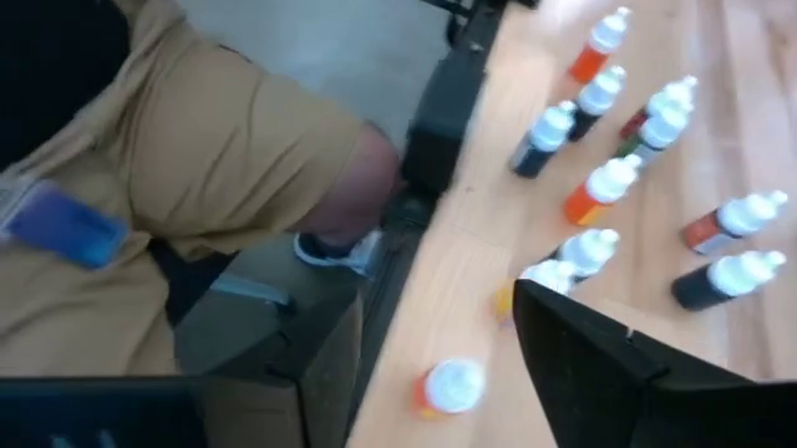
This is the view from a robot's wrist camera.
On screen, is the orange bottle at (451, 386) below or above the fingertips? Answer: below
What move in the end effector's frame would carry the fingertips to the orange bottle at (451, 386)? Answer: right: 0.006 m, down: 0.040 m, forward: 0.009 m
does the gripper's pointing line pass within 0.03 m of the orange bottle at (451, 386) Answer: no
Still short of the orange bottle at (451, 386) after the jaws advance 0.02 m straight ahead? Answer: no
